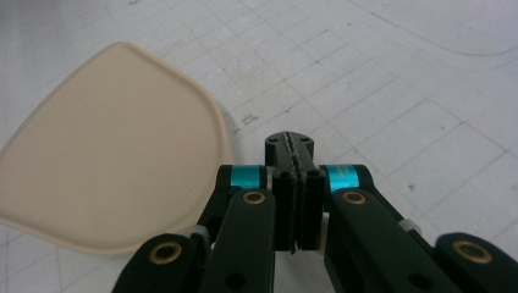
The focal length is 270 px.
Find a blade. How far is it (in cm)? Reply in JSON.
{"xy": [111, 147], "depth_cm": 14.8}
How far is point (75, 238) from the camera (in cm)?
11.3
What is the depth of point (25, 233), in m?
0.131
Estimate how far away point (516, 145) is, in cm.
11.2
